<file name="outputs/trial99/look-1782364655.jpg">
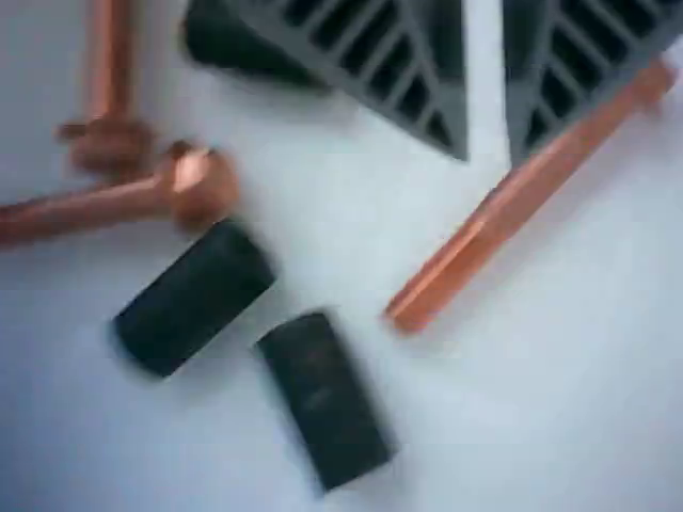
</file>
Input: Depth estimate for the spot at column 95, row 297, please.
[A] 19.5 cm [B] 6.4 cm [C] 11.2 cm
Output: [A]
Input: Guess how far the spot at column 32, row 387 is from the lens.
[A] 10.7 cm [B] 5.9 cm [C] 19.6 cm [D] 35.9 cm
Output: [C]
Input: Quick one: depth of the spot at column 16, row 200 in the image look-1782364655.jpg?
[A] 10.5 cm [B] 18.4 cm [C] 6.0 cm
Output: [B]
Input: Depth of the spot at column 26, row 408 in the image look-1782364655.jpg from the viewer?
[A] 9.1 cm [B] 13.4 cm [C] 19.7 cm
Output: [C]
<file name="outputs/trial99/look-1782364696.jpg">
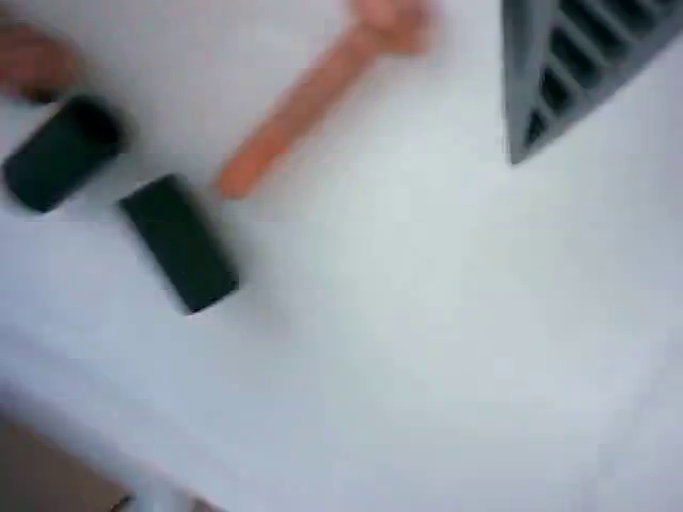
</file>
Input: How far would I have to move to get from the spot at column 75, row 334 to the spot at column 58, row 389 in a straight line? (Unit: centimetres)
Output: 2.1 cm
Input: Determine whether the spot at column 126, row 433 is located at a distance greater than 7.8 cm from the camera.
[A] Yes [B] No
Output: [A]
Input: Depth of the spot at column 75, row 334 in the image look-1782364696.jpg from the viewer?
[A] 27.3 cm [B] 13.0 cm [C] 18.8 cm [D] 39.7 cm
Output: [C]
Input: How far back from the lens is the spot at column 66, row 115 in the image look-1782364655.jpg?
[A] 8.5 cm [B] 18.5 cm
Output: [B]
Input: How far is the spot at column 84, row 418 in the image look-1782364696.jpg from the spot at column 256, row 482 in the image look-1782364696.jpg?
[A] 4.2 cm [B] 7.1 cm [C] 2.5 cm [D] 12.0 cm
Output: [B]
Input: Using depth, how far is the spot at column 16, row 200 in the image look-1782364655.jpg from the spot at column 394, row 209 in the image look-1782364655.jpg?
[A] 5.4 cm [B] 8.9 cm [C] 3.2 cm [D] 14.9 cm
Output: [D]
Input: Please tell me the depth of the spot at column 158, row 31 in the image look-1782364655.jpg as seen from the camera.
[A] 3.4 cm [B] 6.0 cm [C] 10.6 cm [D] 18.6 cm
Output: [D]
